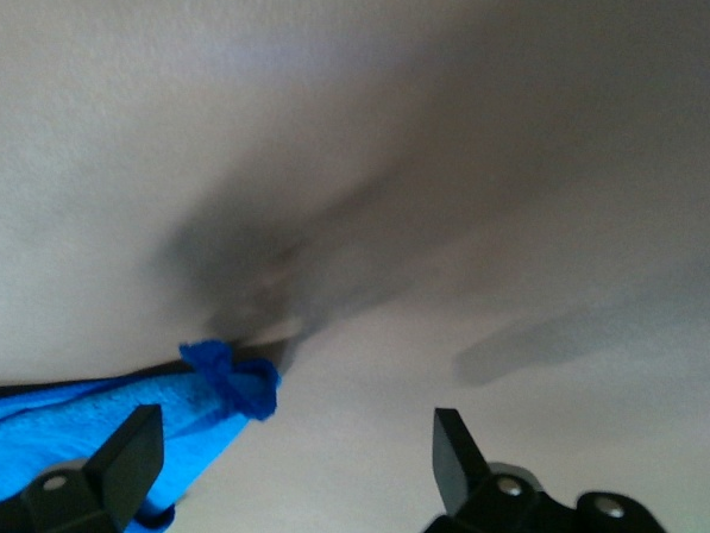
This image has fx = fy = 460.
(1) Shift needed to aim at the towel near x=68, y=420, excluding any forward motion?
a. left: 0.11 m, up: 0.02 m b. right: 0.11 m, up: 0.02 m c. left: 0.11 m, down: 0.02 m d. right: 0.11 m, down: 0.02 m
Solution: c
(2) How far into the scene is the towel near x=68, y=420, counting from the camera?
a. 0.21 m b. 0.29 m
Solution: a
